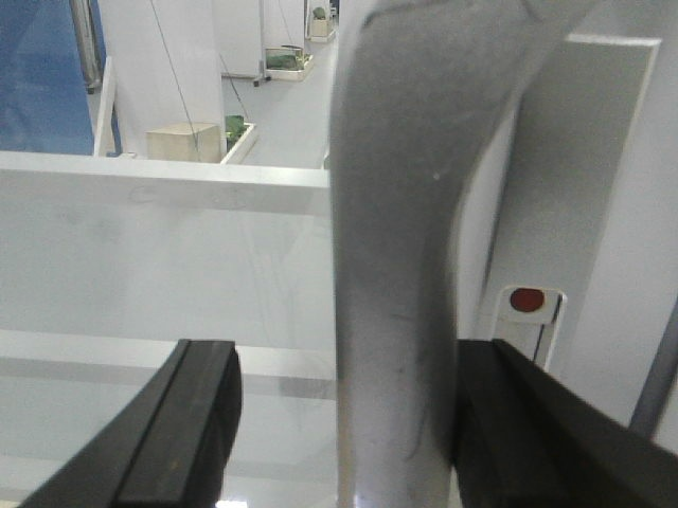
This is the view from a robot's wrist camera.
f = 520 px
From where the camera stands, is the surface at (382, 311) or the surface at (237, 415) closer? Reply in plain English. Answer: The surface at (382, 311), I think.
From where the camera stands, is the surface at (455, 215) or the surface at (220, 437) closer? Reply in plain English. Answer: The surface at (455, 215), I think.
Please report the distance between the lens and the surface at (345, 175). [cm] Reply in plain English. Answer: Estimated at 7.5 centimeters.
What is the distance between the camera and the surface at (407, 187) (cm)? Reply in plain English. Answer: 7.3 centimeters or so.
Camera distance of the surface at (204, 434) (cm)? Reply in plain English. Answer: It's about 8.5 centimeters away.
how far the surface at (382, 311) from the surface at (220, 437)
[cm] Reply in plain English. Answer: I get 4.0 centimeters.
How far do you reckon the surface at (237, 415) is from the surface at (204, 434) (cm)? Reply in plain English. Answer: approx 2.8 centimeters
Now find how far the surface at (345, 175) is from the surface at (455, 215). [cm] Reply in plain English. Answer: Best guess: 1.7 centimeters.
